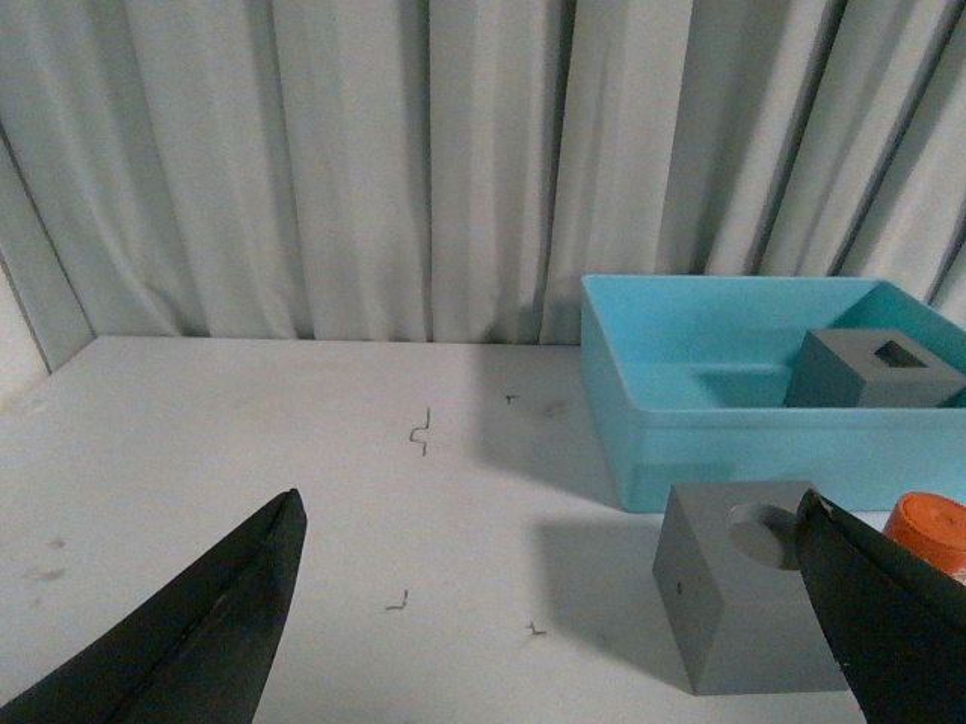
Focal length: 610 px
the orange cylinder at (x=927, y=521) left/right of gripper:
right
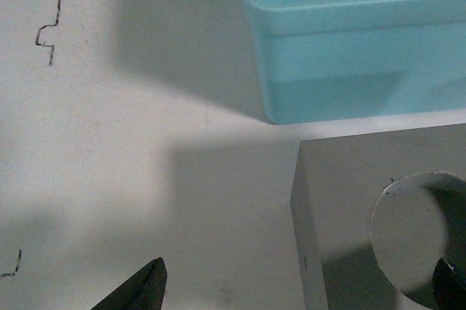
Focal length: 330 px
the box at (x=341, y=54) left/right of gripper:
right
